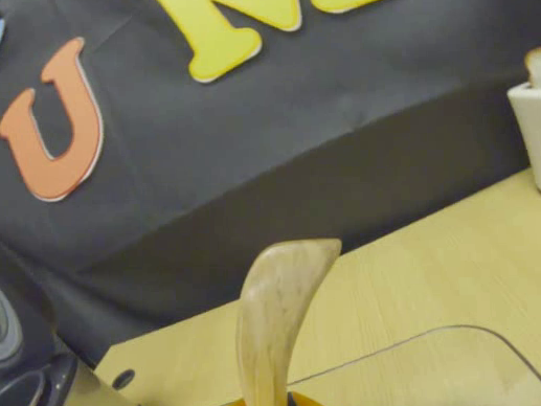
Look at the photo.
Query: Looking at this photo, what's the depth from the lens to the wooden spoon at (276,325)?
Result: around 9.9 cm
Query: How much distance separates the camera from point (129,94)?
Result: around 56.8 cm
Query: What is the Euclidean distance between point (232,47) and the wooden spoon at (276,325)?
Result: around 51.3 cm
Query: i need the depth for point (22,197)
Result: around 71.3 cm
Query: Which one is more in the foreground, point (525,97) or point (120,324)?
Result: point (525,97)
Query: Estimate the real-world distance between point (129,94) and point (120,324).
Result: around 62.7 cm
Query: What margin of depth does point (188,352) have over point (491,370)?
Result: around 27.6 cm
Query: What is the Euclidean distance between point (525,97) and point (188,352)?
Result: around 63.9 cm
